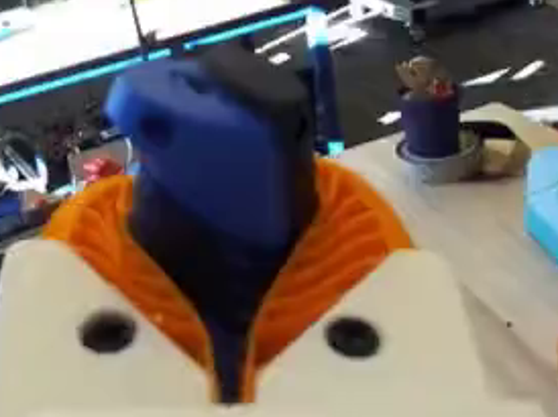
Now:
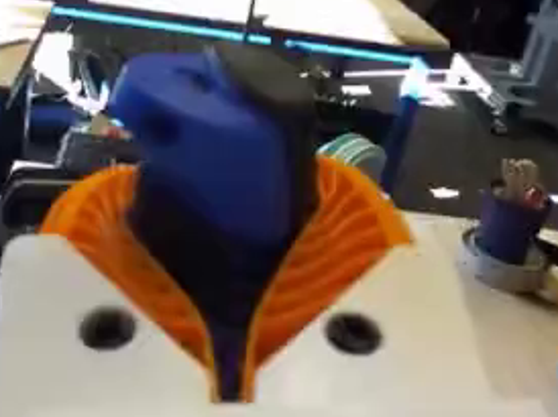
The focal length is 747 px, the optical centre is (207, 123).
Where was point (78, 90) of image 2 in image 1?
[16, 176]
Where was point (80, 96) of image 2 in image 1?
[20, 181]
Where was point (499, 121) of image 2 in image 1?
[413, 30]
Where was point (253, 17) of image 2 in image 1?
[144, 37]
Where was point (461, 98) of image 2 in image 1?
[372, 26]
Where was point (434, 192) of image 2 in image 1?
[382, 120]
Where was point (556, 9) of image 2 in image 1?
out of view
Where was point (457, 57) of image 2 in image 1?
out of view
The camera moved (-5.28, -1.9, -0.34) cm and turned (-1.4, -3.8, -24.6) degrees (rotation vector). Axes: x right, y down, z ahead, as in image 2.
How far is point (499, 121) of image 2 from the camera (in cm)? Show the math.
Same point in image 1: (413, 30)
Lens distortion: small
With the camera's turn undone = (413, 30) rotated by (1.4, 3.8, 24.6) degrees = (491, 117)
Shift in x = 491 − 499 = -8 px, too small to triangulate
Depth ≈ 444.1 cm
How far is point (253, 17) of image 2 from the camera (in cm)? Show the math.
Same point in image 1: (144, 37)
Lens distortion: small
With the camera's turn undone = (144, 37) rotated by (1.4, 3.8, 24.6) degrees = (237, 11)
Shift in x = 237 − 253 = -16 px
Pixels from centre = 237 − 207 = 30 px
Depth = (focal length × move right − pixels from centre × move ahead) / shift = (747 × (-5.28) − 30 × (-0.34)) / (-16) = (-3944.16 − (-10.2)) / (-16) = -3933.96 / (-16) = 245.9 cm
